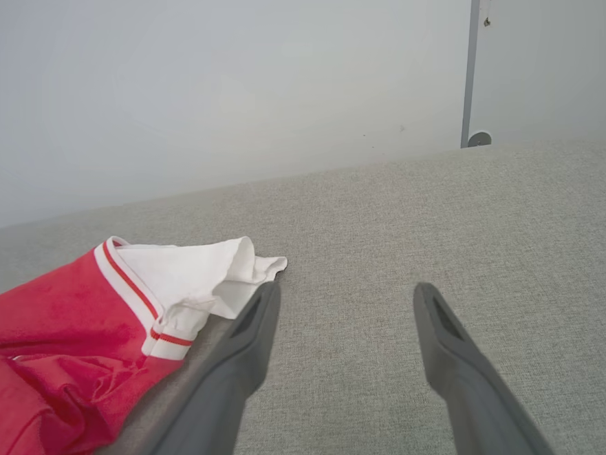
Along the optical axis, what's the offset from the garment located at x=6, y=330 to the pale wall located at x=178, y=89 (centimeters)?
My estimate is 30.8 centimeters.
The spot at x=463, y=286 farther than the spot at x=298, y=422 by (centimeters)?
I'd say 3.9 centimeters.
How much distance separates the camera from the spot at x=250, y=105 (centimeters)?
55.4 centimeters from the camera.
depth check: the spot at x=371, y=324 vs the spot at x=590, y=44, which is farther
The spot at x=590, y=44 is the farther one.
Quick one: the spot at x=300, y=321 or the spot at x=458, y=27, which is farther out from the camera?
The spot at x=458, y=27 is the farther one.
